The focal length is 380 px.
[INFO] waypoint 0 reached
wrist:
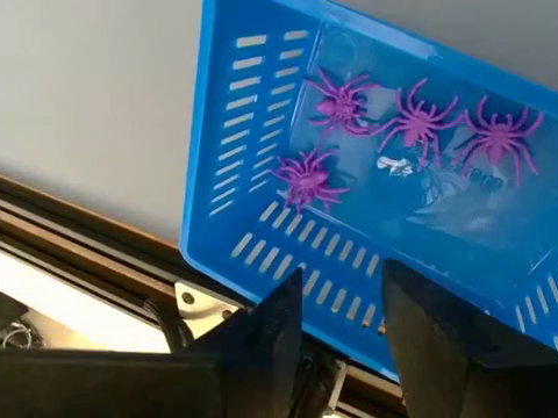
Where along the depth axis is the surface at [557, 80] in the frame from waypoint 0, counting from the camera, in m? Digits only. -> 0.122
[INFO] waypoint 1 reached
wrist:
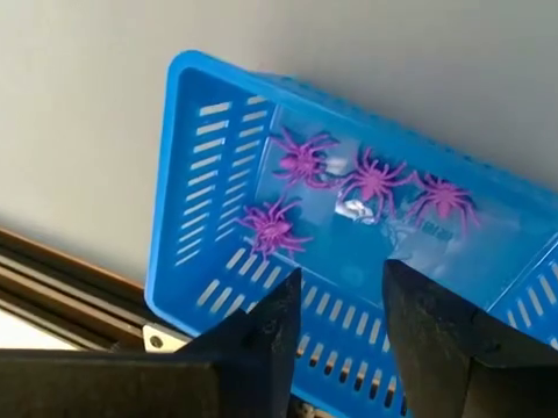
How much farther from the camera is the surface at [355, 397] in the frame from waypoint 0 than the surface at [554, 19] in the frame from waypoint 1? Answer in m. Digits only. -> 0.133
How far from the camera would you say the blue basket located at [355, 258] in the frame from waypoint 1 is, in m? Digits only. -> 0.182
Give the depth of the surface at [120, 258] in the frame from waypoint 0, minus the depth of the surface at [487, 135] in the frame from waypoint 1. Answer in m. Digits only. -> 0.137
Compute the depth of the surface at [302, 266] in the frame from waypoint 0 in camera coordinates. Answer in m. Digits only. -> 0.175
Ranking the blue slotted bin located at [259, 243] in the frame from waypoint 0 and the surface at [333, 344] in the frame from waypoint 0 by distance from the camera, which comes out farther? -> blue slotted bin located at [259, 243] in the frame from waypoint 0
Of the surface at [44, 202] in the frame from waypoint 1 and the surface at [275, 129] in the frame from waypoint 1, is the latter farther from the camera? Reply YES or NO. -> NO.
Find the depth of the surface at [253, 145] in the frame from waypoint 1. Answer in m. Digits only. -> 0.166
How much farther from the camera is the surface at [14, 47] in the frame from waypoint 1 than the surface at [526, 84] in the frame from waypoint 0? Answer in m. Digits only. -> 0.128
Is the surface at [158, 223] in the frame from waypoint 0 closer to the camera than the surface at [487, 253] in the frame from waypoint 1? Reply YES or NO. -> NO.
